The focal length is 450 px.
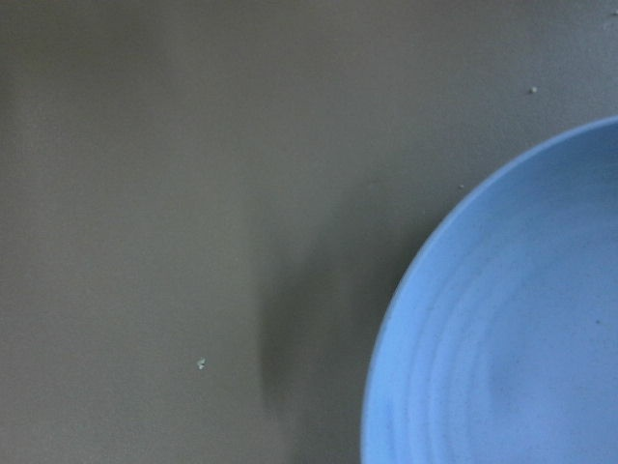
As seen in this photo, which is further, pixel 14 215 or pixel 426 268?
pixel 14 215

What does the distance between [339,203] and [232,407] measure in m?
0.091

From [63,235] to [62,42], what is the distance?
3.04 inches

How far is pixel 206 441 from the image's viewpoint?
17.6 centimetres

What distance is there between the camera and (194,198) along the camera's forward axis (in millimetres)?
179

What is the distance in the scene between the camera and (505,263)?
0.174 m

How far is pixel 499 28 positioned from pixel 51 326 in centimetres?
21.6

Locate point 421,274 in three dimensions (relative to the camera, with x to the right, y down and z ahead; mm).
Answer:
(38, 13, 153)

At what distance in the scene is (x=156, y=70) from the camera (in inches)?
7.07

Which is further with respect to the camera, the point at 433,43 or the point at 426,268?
the point at 433,43

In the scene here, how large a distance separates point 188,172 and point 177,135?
0.61 inches

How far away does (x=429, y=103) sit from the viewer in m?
0.182

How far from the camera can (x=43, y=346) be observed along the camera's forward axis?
17.5 centimetres

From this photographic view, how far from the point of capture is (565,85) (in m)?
0.184

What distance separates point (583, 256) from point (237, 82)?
0.154 m

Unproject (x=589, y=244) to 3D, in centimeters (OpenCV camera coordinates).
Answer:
(11.1, 0.4, 17.7)

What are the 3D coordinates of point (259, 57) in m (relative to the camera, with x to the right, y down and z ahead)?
(-0.020, -0.071, 0.181)

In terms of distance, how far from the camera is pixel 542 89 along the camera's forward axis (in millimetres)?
184

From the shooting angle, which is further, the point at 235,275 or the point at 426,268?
the point at 235,275

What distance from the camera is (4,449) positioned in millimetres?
174

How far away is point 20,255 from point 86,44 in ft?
0.287
